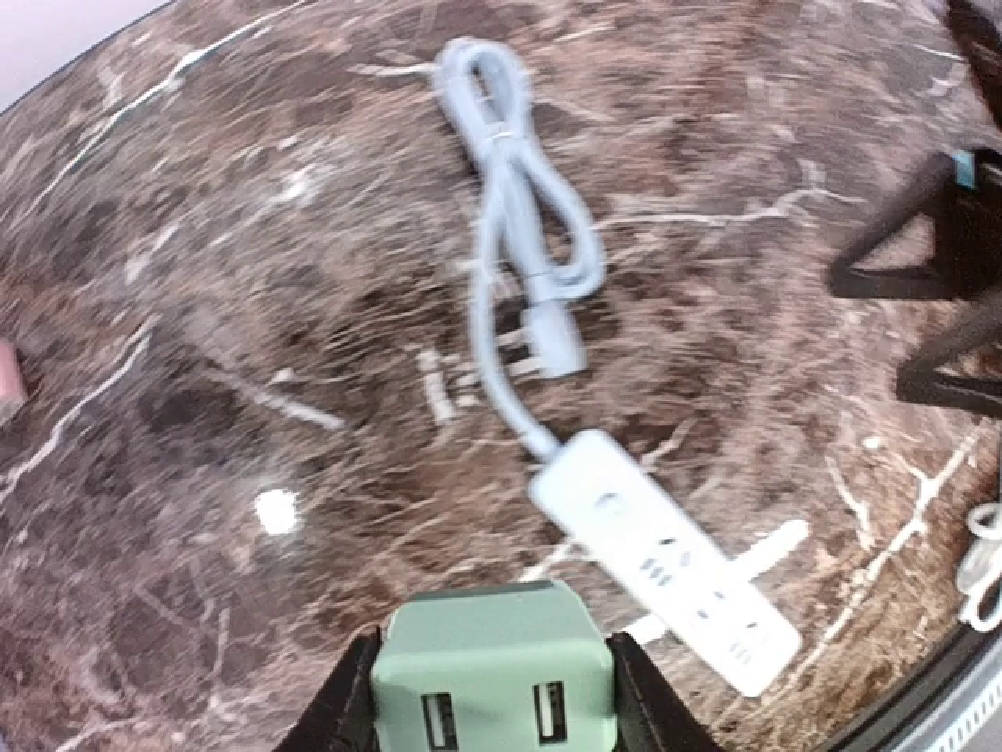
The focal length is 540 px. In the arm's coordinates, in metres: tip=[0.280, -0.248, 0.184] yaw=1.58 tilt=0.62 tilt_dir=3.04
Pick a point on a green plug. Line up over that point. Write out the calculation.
Green plug: pixel (489, 669)
Where the gripper would land: (500, 662)
Error right in the image ≈ -0.003 m
Error up in the image ≈ 0.005 m
Image right, in the arm's axes = (cos(yaw), sin(yaw)) = (cos(1.58), sin(1.58)) = (-0.009, 1.000)
Image up, in the arm's axes = (-sin(yaw), cos(yaw)) = (-1.000, -0.009)
Move = error right × image right + error up × image up = -0.003 × (-0.009, 1.000) + 0.005 × (-1.000, -0.009) = (-0.005, -0.003) m
New position = tip + move = (0.280, -0.248) + (-0.005, -0.003) = (0.275, -0.251) m
Distance to move = √((-0.005)² + (-0.003)²) = 0.006 m
Lined up already (within 0.02 m)? 0.006 < 0.02, so yes
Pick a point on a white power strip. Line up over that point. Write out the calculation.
White power strip: pixel (597, 494)
Where the gripper would land: (500, 662)
Error right in the image ≈ 0.057 m
Error up in the image ≈ 0.029 m
Image right, in the arm's axes = (cos(yaw), sin(yaw)) = (cos(1.58), sin(1.58)) = (-0.009, 1.000)
Image up, in the arm's axes = (-sin(yaw), cos(yaw)) = (-1.000, -0.009)
Move = error right × image right + error up × image up = 0.057 × (-0.009, 1.000) + 0.029 × (-1.000, -0.009) = (-0.030, 0.057) m
New position = tip + move = (0.280, -0.248) + (-0.030, 0.057) = (0.250, -0.191) m
Distance to move = √((-0.030)² + 0.057²) = 0.064 m
Lined up already (within 0.02 m)? 0.064 ≥ 0.02, so no
